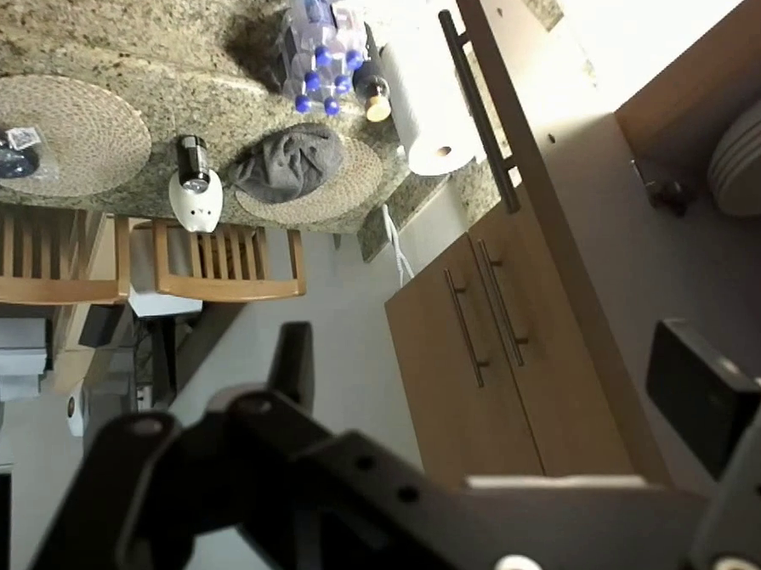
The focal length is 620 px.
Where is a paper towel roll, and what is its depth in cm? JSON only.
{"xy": [434, 125], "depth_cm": 128.1}
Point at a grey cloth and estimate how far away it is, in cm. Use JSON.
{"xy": [294, 159], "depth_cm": 141.9}
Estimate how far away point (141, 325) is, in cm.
319.1
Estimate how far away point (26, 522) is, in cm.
401.7
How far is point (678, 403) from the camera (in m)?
0.147
